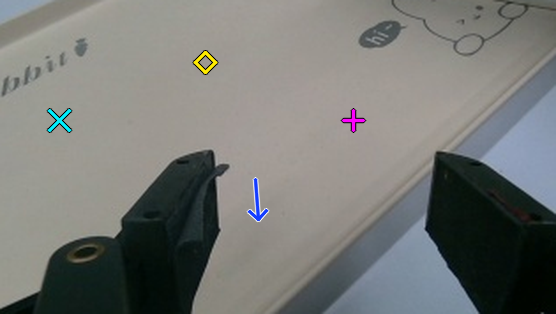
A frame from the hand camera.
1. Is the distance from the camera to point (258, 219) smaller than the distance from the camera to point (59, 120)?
yes
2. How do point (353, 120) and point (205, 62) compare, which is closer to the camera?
point (353, 120)
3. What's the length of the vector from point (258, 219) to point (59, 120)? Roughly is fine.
about 159 millimeters
